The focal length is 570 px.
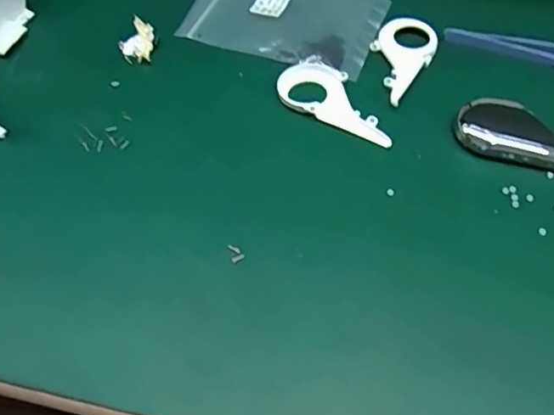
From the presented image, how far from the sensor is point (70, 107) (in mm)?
403

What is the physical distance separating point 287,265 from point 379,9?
0.24 metres

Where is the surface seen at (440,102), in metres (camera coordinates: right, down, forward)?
(0.116, -0.075, 0.397)

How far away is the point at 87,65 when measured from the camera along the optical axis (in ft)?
1.40

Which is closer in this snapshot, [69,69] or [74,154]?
[74,154]

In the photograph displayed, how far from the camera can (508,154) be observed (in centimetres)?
37.4

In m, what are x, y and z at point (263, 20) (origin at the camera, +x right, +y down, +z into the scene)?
(-0.010, -0.149, 0.455)

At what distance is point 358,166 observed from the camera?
0.37 metres

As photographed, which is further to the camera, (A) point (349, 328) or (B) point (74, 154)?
(B) point (74, 154)

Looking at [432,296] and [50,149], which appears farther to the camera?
[50,149]

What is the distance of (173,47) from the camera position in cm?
44.8

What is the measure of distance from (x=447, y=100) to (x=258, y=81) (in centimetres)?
13.6

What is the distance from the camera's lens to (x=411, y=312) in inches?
12.21

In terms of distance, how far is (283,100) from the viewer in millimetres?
401

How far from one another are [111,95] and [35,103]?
0.05 metres

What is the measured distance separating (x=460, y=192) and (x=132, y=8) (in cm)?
29.5

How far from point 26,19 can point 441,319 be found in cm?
40.4

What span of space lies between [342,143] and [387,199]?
5.3 centimetres

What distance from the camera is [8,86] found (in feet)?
1.38

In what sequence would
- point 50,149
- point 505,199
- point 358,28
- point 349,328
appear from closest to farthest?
point 349,328
point 505,199
point 50,149
point 358,28

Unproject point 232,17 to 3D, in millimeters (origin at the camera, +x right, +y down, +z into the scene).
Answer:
(-36, -153, 462)

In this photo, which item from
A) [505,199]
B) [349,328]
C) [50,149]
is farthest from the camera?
[50,149]

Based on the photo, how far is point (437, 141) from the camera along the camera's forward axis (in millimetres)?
380
